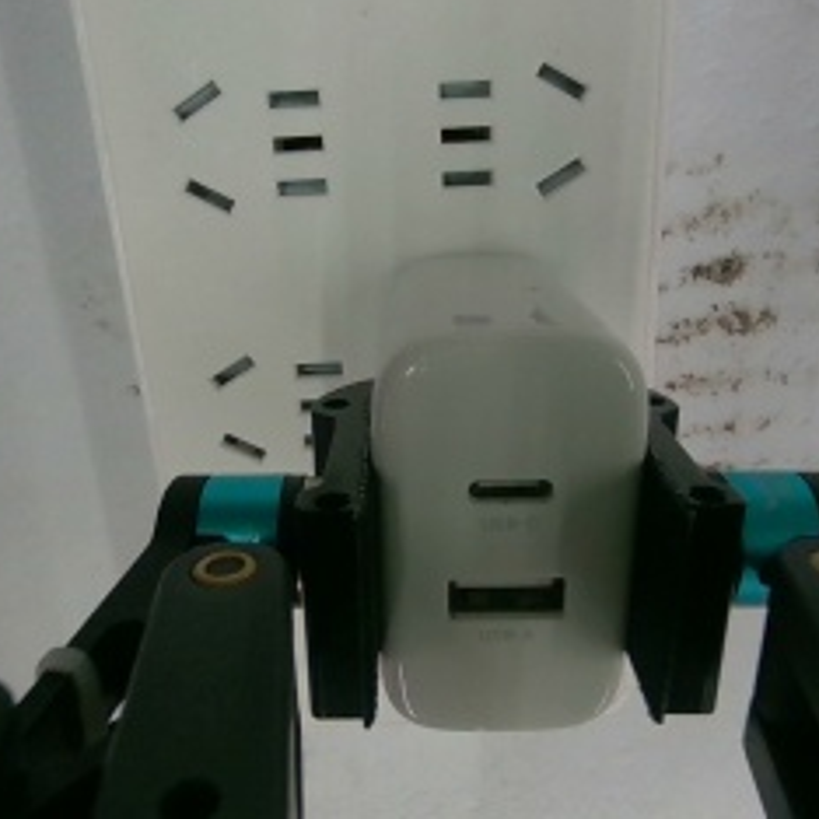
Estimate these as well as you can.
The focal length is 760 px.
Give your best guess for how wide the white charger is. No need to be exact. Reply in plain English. It's about 28 millimetres across.
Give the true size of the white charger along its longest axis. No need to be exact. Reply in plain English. I'd put the white charger at 68 millimetres.
